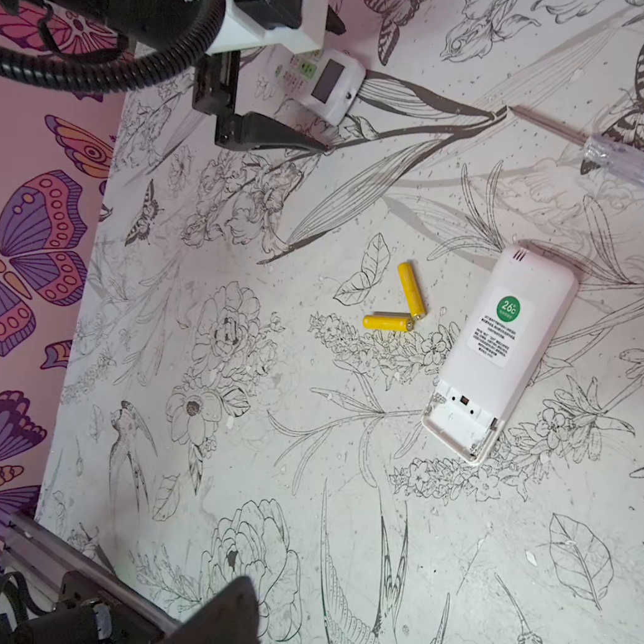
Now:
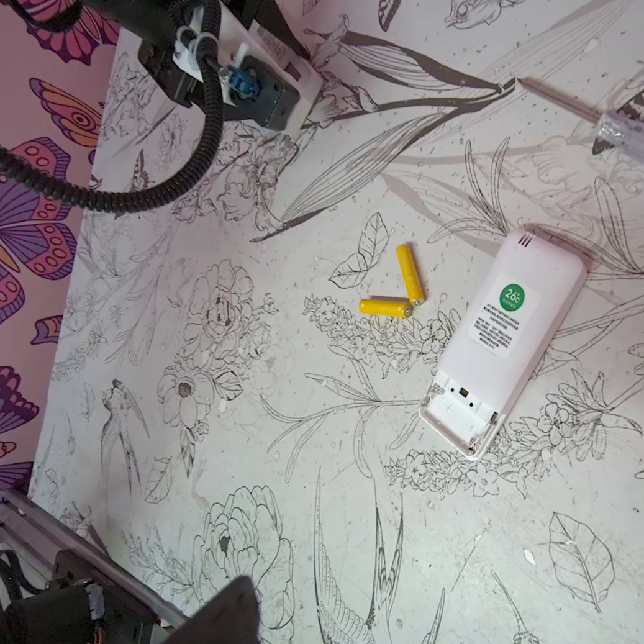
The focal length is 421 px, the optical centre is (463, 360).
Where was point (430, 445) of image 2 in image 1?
[432, 453]
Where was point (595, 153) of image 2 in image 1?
[583, 173]
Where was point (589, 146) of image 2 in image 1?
[577, 167]
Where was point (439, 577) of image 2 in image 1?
[444, 582]
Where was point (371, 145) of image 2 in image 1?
[372, 170]
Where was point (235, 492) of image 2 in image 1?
[243, 506]
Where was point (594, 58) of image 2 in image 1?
[579, 86]
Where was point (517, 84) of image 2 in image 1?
[509, 112]
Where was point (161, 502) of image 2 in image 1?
[169, 519]
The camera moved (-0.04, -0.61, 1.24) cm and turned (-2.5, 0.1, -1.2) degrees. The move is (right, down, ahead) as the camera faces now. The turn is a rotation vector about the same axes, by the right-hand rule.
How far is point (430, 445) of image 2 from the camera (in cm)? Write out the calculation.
Match in image 1: (432, 453)
Lens distortion: small
With the camera's turn undone = (432, 453) rotated by (2.5, -0.1, 1.2) degrees = (430, 433)
Parallax in y = 433 - 445 = -12 px
Pixels from centre = 433 - 360 = 73 px
Depth = (focal length × move down - pixels from centre × move ahead) / parallax = (421 × (-0.61) - 73 × 1.24) / (-12) = (-256.81 - 90.52) / (-12) = -347.33 / (-12) = 28.9 cm
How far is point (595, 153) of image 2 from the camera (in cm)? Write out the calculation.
Match in image 1: (583, 173)
Lens distortion: small, but non-square pixels can throw off triangulation
Depth ≈ 25.4 cm
